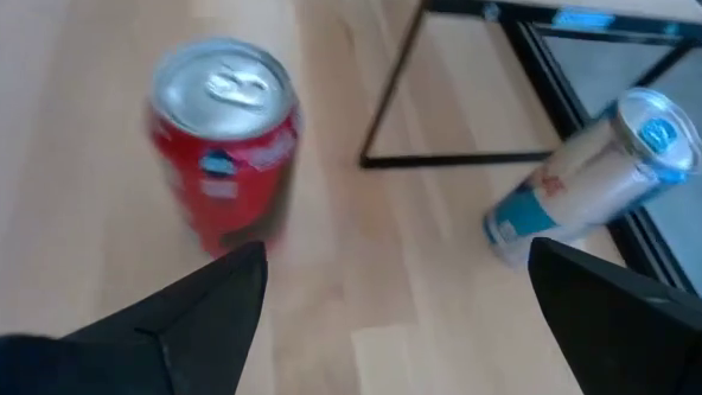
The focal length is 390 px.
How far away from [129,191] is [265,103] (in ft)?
0.495

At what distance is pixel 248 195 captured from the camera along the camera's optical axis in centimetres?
17.0

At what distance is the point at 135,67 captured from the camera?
30.2cm

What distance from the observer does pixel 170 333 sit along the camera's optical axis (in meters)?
0.064

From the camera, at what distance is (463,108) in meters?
0.361

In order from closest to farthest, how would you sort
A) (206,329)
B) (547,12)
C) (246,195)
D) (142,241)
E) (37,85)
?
(206,329) → (246,195) → (547,12) → (142,241) → (37,85)

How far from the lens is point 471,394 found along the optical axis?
234mm

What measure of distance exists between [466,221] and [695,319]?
0.240 metres

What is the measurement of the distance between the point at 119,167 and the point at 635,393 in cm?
28.4

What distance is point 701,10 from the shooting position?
0.237 meters

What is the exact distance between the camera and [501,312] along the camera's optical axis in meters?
0.265

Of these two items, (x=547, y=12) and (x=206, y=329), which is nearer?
(x=206, y=329)

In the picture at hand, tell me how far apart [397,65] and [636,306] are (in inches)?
7.21

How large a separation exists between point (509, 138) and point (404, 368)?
231 millimetres

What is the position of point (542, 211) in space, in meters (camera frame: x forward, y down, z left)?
(0.234, 0.009, -0.119)

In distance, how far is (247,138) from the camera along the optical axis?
145mm

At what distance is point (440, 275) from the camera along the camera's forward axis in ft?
0.885

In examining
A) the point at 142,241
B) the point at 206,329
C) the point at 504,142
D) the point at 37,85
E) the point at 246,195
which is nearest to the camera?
the point at 206,329

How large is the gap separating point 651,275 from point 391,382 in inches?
8.96

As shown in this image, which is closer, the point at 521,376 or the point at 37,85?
the point at 521,376

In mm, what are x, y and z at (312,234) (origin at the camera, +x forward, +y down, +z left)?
(264, 25, 26)

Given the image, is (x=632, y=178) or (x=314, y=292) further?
(x=314, y=292)

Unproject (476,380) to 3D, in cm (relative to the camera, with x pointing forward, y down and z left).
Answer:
(23.8, 11.5, -7.9)
